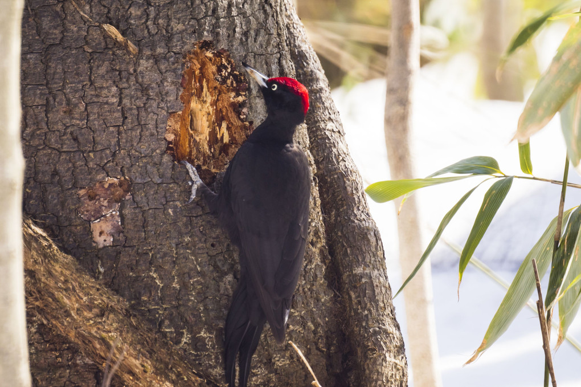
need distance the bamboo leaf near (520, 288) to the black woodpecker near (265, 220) 352 mm
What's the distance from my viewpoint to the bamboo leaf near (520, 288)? 901 mm
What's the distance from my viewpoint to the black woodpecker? 1031 mm
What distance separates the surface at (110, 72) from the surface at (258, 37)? 218 mm
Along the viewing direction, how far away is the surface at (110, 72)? 1019 mm
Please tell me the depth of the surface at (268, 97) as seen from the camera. 1065 mm
